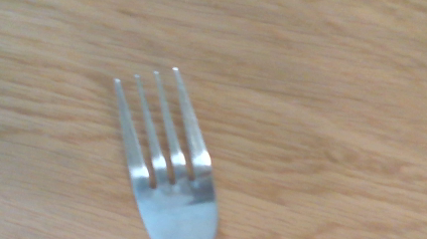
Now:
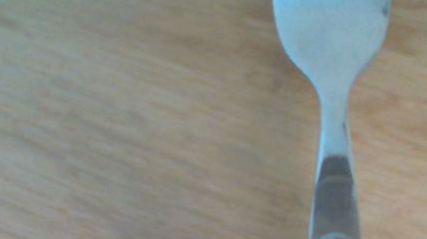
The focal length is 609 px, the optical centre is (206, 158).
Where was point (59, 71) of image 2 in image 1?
[29, 222]
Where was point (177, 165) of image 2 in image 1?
out of view
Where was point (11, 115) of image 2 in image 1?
out of view
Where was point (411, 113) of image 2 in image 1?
out of view
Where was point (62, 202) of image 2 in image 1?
out of view
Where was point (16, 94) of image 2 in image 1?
out of view
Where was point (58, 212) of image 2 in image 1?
out of view
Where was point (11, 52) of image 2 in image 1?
out of view
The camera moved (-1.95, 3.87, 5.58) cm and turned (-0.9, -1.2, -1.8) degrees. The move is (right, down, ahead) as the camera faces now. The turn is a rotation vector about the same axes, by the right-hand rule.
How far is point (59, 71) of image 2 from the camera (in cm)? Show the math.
Same point in image 1: (29, 222)
Lens distortion: small
Corrected for the turn = (29, 222) rotated by (0.9, 1.2, 1.8) degrees = (41, 207)
Disparity in y = 207 − 71 = 136 px
Pixels from centre = 207 − 158 = 49 px
Depth = (focal length × move down − pixels from centre × move ahead) / disparity = (609 × 3.87 − 49 × 5.58) / 136 = (2356.83 − 273.42) / 136 = 2083.41 / 136 = 15.3 cm
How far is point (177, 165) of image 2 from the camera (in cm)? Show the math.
Same point in image 1: out of view, so can't triangulate
Estimated depth ≈ 15.5 cm
